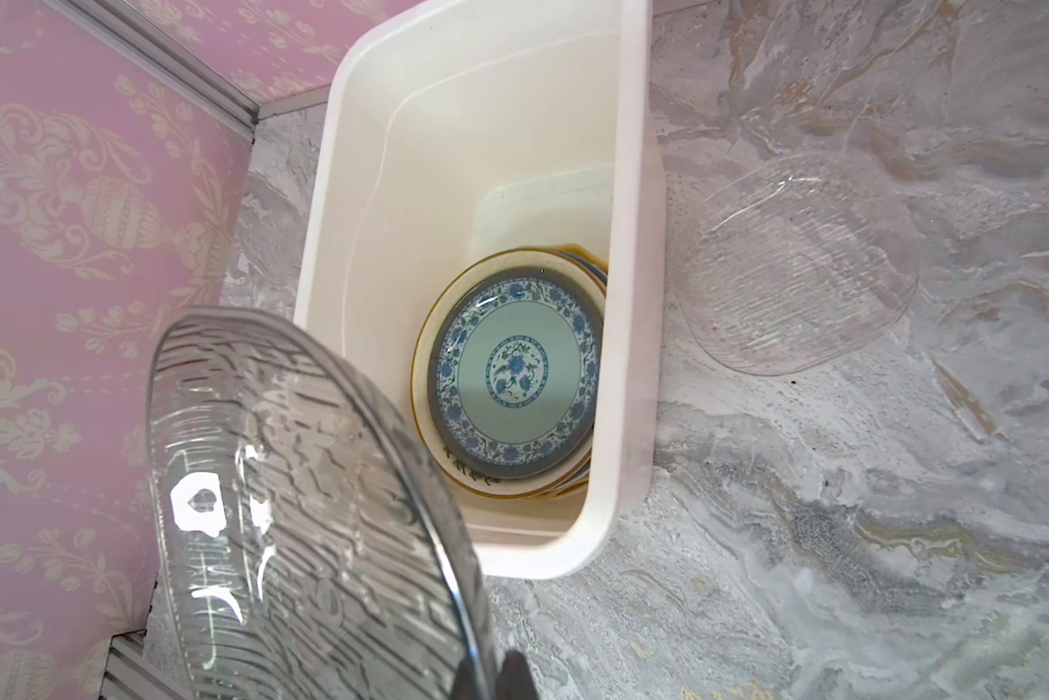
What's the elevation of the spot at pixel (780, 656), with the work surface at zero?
It's 0.0 in up.
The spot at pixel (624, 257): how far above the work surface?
It's 7.0 in up.
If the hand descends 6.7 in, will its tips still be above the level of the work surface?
yep
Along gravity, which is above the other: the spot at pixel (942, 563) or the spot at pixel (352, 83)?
The spot at pixel (352, 83) is higher.
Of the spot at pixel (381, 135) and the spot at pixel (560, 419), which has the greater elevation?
It's the spot at pixel (381, 135).
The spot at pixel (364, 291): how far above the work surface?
Its height is 5.1 in.
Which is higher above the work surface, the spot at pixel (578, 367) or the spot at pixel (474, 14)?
It's the spot at pixel (474, 14).
